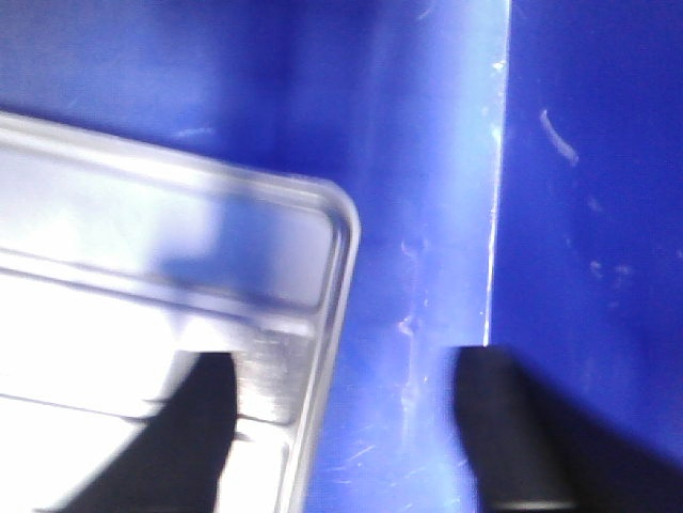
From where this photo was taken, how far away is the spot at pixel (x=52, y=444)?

15.4 cm

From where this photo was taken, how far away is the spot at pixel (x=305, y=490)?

16.3 cm

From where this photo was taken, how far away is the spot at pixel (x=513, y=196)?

19.4 cm

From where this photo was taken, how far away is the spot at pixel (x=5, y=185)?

15.2 cm

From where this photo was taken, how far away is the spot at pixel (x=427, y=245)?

18.4 cm

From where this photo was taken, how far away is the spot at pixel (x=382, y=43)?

19.5 cm

